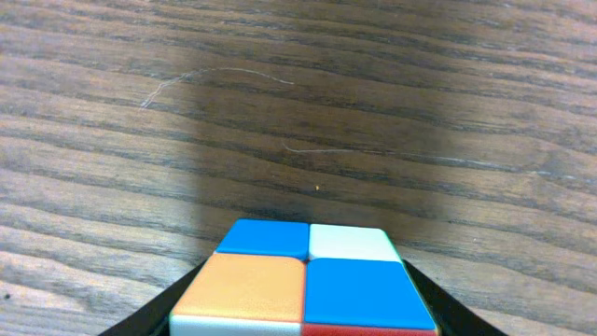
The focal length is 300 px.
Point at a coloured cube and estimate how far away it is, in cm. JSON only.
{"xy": [337, 242], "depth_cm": 9.1}
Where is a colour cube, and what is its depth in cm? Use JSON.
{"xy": [297, 279], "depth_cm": 7.2}
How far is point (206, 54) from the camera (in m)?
0.099
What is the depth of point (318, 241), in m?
0.091
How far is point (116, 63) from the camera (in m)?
0.101
